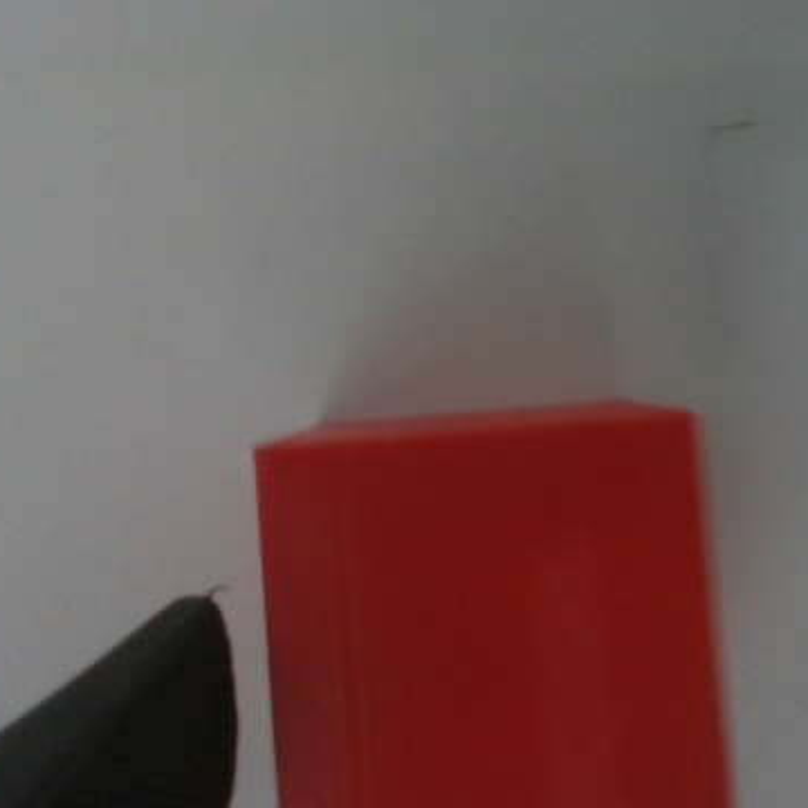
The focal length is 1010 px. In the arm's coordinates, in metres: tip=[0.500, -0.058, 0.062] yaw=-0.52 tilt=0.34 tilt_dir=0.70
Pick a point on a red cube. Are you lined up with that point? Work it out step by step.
Red cube: pixel (488, 604)
Going straight down, the gripper lands at: (524, 635)
Error right in the image ≈ -0.005 m
Error up in the image ≈ 0.004 m
Image right, in the arm's axes = (cos(yaw), sin(yaw)) = (cos(-0.52), sin(-0.52)) = (0.868, -0.497)
Image up, in the arm's axes = (-sin(yaw), cos(yaw)) = (0.497, 0.868)
Move = error right · image right + error up · image up = -0.005 · (0.868, -0.497) + 0.004 · (0.497, 0.868) = (-0.002, 0.006) m
New position = tip + move = (0.500, -0.058) + (-0.002, 0.006) = (0.498, -0.052) m
Length of the move = √((-0.002)² + 0.006²) = 0.006 m
Lined up (within 0.02 m)? 0.006 < 0.02, so yes
